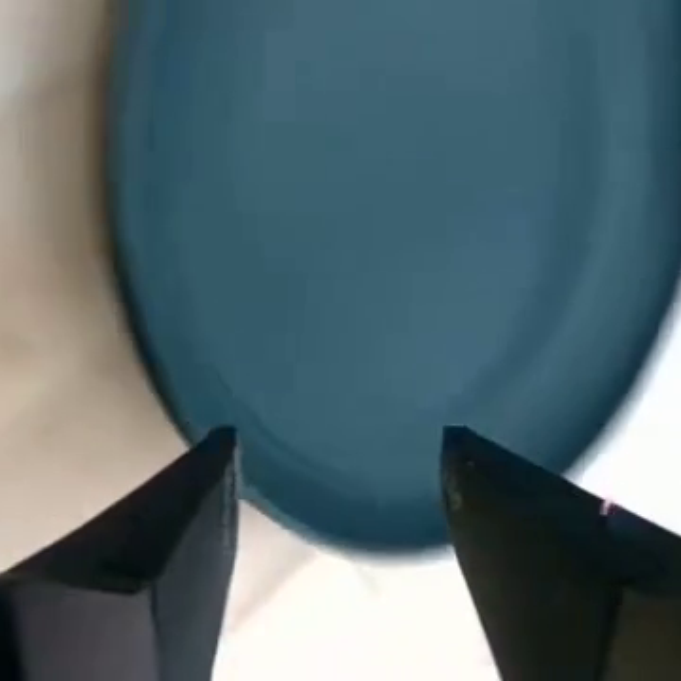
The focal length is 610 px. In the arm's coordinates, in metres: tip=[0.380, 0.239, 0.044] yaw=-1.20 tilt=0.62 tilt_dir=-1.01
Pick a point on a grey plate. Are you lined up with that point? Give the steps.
Grey plate: pixel (405, 167)
Going straight down, the gripper lands at: (214, 376)
Offset right in the picture ≈ 0.065 m
Offset up in the picture ≈ 0.051 m
Picture right, in the arm's axes = (cos(yaw), sin(yaw)) = (cos(-1.20), sin(-1.20)) = (0.362, -0.932)
Picture up, in the arm's axes = (-sin(yaw), cos(yaw)) = (0.932, 0.362)
Move = offset right * picture right + offset up * picture up = 0.065 * (0.362, -0.932) + 0.051 * (0.932, 0.362) = (0.071, -0.042) m
Target = tip + move = (0.380, 0.239) + (0.071, -0.042) = (0.451, 0.197) m
Distance to move = sqrt(0.071^2 + (-0.042)^2) = 0.082 m
Lined up (within 0.02 m)? 0.082 >= 0.02, so no
